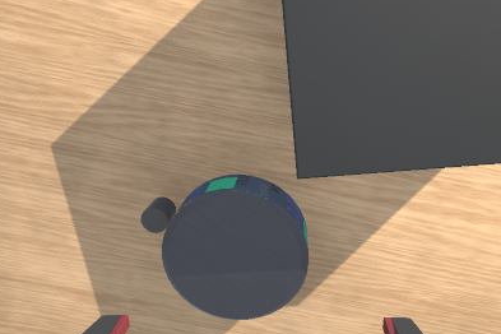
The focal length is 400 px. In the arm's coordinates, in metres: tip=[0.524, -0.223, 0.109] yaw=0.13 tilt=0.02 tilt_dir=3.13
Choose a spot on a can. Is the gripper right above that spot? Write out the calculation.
Can: at (237, 247)
Going straight down, the gripper lands at: (275, 179)
Offset right in the image ≈ -0.020 m
Offset up in the image ≈ -0.029 m
Image right, in the arm's axes = (cos(yaw), sin(yaw)) = (cos(0.13), sin(0.13)) = (0.992, 0.130)
Image up, in the arm's axes = (-sin(yaw), cos(yaw)) = (-0.130, 0.992)
Move = offset right × image right + offset up × image up = -0.020 × (0.992, 0.130) + (-0.029) × (-0.130, 0.992) = (-0.016, -0.031) m
Target = tip + move = (0.524, -0.223) + (-0.016, -0.031) = (0.508, -0.254) m
Length of the move = √((-0.016)² + (-0.031)²) = 0.035 m
Lined up (within 0.02 m)? 0.035 ≥ 0.02, so no
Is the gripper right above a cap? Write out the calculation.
Cap: at (158, 214)
Going straight down, the gripper lands at: (275, 179)
Offset right in the image ≈ -0.069 m
Offset up in the image ≈ -0.017 m
Image right, in the arm's axes = (cos(yaw), sin(yaw)) = (cos(0.13), sin(0.13)) = (0.992, 0.130)
Image up, in the arm's axes = (-sin(yaw), cos(yaw)) = (-0.130, 0.992)
Move = offset right × image right + offset up × image up = -0.069 × (0.992, 0.130) + (-0.017) × (-0.130, 0.992) = (-0.066, -0.026) m
Target = tip + move = (0.524, -0.223) + (-0.066, -0.026) = (0.458, -0.249) m
Length of the move = √((-0.066)² + (-0.026)²) = 0.071 m
Lined up (within 0.02 m)? 0.071 ≥ 0.02, so no
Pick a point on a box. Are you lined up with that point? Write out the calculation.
Box: at (458, 13)
Going straight down, the gripper lands at: (275, 179)
Offset right in the image ≈ 0.065 m
Offset up in the image ≈ 0.089 m
Image right, in the arm's axes = (cos(yaw), sin(yaw)) = (cos(0.13), sin(0.13)) = (0.992, 0.130)
Image up, in the arm's axes = (-sin(yaw), cos(yaw)) = (-0.130, 0.992)
Move = offset right × image right + offset up × image up = 0.065 × (0.992, 0.130) + 0.089 × (-0.130, 0.992) = (0.053, 0.097) m
Target = tip + move = (0.524, -0.223) + (0.053, 0.097) = (0.577, -0.126) m
Length of the move = √(0.053² + 0.097²) = 0.111 m
Lined up (within 0.02 m)? 0.111 ≥ 0.02, so no
